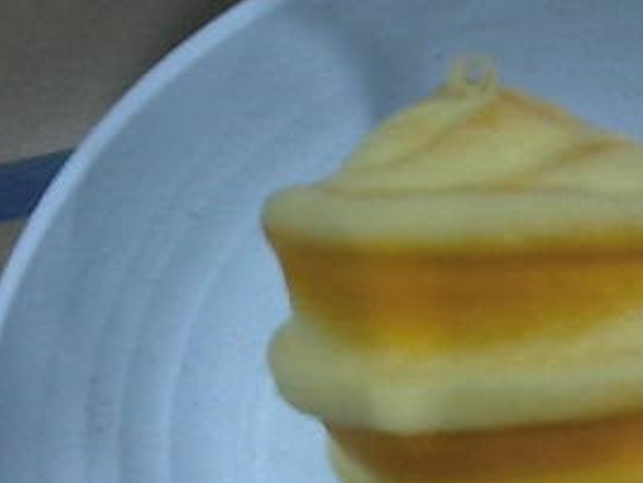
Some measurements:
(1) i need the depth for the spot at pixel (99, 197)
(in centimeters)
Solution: Maybe 17.2 centimeters.
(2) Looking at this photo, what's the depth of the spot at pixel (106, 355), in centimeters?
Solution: The camera is 19.0 centimeters from the spot at pixel (106, 355).
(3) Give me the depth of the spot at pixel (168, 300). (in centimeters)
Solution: Its depth is about 19.1 centimeters.
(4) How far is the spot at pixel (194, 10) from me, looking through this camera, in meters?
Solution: It's about 0.185 meters away.
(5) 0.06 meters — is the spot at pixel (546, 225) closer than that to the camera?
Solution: no
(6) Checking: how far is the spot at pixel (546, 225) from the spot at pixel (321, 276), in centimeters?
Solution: 2.8 centimeters
